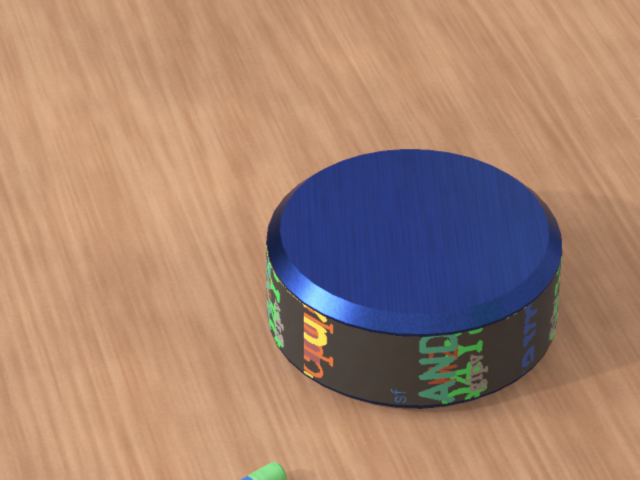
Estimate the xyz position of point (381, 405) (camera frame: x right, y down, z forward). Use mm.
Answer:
(17, 47, 691)

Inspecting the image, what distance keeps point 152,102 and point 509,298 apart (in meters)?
0.18

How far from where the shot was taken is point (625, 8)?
0.86m

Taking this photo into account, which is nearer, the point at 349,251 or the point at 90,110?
the point at 349,251

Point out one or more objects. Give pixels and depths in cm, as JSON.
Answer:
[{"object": "can", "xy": [413, 278], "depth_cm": 68.2}]

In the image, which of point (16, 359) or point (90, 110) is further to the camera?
point (90, 110)

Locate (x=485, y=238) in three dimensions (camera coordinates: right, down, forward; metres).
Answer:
(0.047, 0.000, 0.696)

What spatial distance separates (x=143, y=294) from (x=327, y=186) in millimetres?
66

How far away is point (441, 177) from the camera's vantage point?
0.72 m

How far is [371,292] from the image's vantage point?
67.7cm

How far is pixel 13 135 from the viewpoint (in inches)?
31.34

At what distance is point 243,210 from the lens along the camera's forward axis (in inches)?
30.08

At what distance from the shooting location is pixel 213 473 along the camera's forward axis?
0.67 meters

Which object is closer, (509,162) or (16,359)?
(16,359)

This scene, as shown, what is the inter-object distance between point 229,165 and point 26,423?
0.438ft

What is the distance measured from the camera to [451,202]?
27.92 inches

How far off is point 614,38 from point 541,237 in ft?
0.54

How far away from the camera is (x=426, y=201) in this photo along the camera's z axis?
71.0 cm
